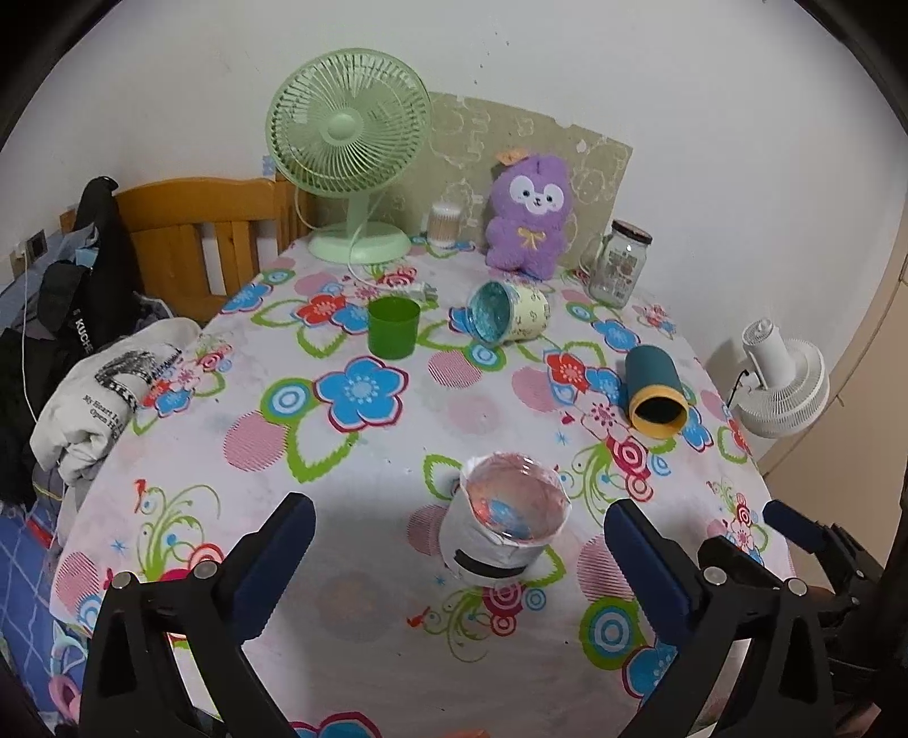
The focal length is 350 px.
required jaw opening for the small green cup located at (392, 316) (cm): 5
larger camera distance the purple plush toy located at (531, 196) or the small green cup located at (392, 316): purple plush toy
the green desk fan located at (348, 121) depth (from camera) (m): 0.31
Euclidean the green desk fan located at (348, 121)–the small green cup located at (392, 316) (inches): 10
